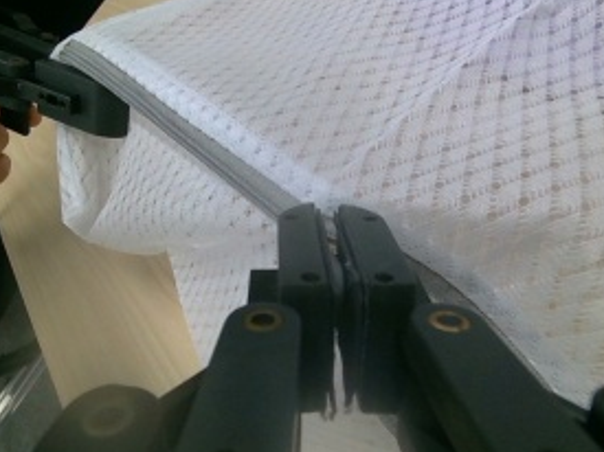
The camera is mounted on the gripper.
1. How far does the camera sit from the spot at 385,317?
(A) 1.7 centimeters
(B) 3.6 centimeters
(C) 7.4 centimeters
C
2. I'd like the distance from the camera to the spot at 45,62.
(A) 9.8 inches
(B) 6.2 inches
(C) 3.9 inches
B
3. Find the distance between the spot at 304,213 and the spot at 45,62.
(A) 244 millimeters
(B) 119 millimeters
B
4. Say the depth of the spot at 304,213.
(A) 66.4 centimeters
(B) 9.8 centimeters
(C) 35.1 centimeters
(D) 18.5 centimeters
B
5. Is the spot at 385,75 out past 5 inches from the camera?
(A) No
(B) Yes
B
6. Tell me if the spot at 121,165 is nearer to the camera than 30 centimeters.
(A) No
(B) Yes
B
